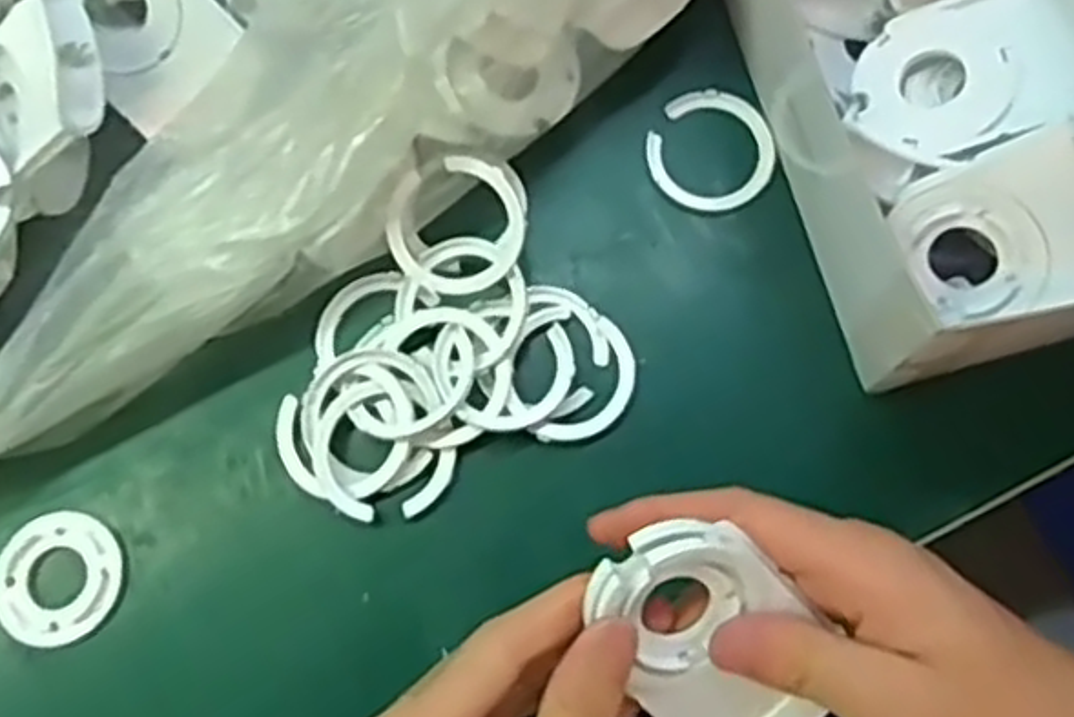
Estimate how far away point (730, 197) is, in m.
0.441
